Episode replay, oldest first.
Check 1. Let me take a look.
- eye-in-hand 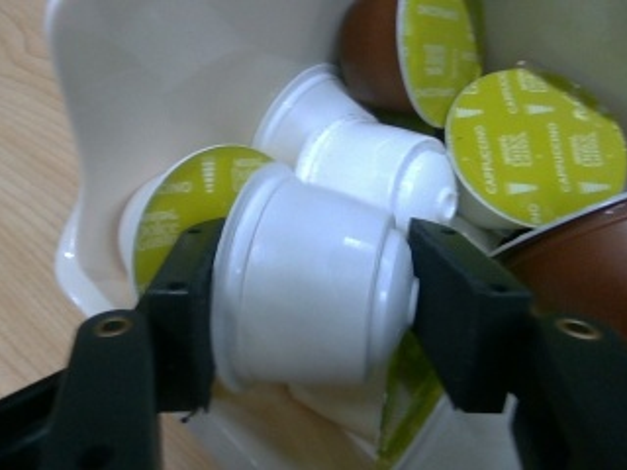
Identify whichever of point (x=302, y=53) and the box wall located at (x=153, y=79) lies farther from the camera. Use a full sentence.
Out of point (x=302, y=53) and the box wall located at (x=153, y=79), the one further from the camera is point (x=302, y=53).
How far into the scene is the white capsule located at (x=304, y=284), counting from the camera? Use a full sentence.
Along the camera's viewing axis, the white capsule located at (x=304, y=284) is 7.9 centimetres out.
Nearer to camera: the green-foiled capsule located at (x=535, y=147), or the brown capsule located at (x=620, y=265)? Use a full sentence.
Depth-wise, of the green-foiled capsule located at (x=535, y=147) and the brown capsule located at (x=620, y=265), the nearer is the brown capsule.
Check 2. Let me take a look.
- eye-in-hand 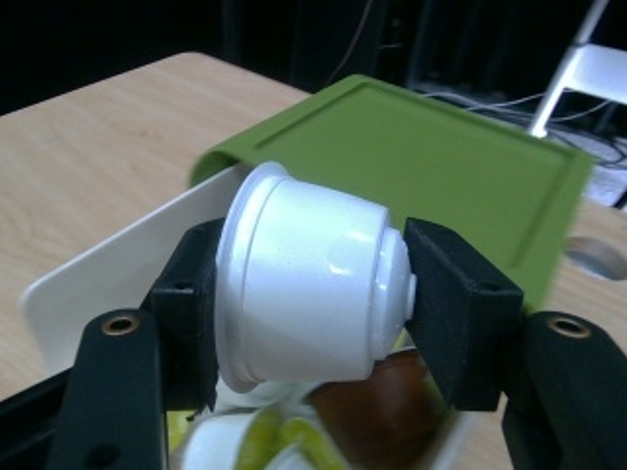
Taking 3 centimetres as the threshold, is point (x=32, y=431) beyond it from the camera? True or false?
True.
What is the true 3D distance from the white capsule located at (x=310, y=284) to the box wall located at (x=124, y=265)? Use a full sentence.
The distance of the white capsule located at (x=310, y=284) from the box wall located at (x=124, y=265) is about 11.6 centimetres.
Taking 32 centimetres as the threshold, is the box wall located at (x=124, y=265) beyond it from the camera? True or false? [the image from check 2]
False.
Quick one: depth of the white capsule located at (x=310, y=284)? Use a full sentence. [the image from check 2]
The white capsule located at (x=310, y=284) appears at a camera distance of 8.4 centimetres.
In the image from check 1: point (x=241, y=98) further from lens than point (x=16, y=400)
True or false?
True.
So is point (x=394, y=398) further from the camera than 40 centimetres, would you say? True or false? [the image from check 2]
False.
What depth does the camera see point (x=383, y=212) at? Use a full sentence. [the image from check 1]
From where the picture was taken, point (x=383, y=212) is about 8.9 centimetres away.
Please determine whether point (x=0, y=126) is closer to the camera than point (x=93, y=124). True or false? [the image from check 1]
False.
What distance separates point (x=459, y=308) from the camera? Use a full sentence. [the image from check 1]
Seen from the camera, point (x=459, y=308) lies at a depth of 7.7 centimetres.
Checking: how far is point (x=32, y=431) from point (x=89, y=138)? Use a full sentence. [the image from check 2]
The real-world distance between point (x=32, y=431) and point (x=89, y=138) is approximately 42.3 centimetres.
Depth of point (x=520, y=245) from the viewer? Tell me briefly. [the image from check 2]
The distance from the camera to point (x=520, y=245) is 17.1 centimetres.
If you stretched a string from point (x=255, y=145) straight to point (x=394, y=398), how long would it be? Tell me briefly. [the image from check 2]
distance from point (x=255, y=145) to point (x=394, y=398) is roughly 12.0 centimetres
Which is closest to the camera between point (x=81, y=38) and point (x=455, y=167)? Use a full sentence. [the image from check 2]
Comparing how far point (x=81, y=38) and point (x=455, y=167) are from the camera, the nearer is point (x=455, y=167).
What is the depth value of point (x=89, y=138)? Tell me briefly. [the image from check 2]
Point (x=89, y=138) lies at roughly 41.7 centimetres from the camera.
